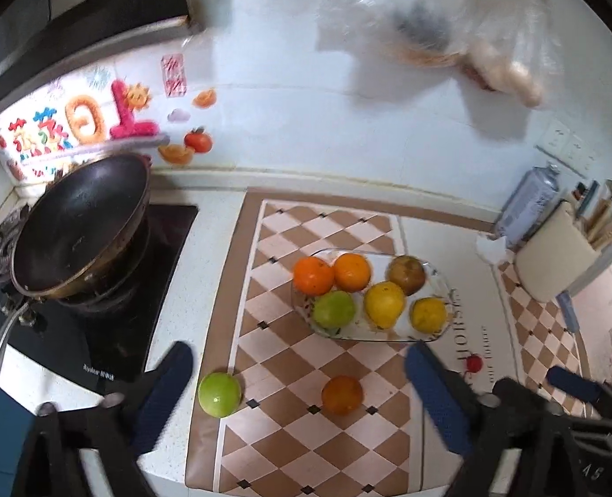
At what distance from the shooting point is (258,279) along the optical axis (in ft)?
1.449

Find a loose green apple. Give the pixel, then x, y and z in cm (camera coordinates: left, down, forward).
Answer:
(220, 394), at (10.4, 17.7, 28.4)

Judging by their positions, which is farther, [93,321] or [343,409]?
[93,321]

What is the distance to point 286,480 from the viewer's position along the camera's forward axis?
0.842 ft

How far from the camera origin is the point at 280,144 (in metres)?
0.499

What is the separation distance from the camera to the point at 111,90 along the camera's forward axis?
0.363 metres

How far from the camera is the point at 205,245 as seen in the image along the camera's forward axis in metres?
0.474

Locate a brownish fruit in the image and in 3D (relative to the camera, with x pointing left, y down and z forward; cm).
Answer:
[406,275], at (-15.6, 4.0, 39.9)

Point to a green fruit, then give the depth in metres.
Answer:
[334, 309], 0.361 metres

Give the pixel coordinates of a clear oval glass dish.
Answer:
(444,282)

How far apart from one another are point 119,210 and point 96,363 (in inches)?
10.74

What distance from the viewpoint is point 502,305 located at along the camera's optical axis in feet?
1.476

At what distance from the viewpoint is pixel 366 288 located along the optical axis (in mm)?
441

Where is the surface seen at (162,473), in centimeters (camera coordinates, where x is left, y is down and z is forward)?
(19.8, 30.7, 23.5)

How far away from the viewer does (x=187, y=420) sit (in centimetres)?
29.2

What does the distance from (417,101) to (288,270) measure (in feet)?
1.246

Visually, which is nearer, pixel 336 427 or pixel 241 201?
pixel 336 427

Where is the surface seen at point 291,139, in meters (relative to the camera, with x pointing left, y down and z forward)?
(0.026, -0.209, 0.488)

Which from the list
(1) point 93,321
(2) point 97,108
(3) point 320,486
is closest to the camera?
(3) point 320,486

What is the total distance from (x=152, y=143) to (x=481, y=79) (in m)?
0.636

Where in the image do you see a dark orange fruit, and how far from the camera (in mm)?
(341,394), 295 mm

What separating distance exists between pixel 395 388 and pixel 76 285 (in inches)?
18.70
